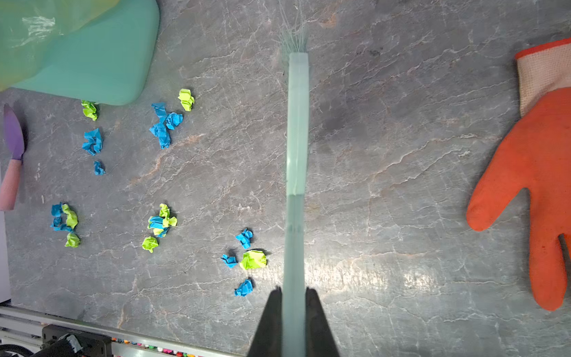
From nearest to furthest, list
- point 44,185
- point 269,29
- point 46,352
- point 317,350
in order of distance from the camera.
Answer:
point 317,350, point 269,29, point 46,352, point 44,185

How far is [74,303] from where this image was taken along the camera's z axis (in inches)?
18.75

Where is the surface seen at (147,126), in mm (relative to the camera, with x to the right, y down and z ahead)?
(-225, -81, 381)

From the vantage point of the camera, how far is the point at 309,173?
285 mm

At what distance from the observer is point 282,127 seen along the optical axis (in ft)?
0.968

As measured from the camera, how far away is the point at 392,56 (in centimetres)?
24.6

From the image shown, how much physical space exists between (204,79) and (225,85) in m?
0.037

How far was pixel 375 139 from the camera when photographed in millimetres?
256

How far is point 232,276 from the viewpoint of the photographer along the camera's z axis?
0.334 meters

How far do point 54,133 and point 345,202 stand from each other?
58.7 centimetres

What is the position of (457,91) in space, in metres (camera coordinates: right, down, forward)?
(0.174, -0.083, 0.226)

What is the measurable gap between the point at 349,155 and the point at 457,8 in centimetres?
17.3

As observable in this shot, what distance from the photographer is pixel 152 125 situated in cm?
37.7

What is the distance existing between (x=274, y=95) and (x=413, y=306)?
0.282m

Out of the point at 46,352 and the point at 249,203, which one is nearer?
the point at 249,203

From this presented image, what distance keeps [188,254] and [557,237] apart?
422 mm

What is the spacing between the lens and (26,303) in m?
0.542

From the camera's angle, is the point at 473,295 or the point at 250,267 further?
the point at 250,267

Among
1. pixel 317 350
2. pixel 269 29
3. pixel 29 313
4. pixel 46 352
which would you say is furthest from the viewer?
pixel 29 313

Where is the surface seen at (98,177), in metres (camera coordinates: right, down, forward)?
(-0.343, -0.002, 0.432)

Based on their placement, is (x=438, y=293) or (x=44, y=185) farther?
(x=44, y=185)

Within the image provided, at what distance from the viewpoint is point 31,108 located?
503 mm

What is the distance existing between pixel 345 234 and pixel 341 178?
0.063m
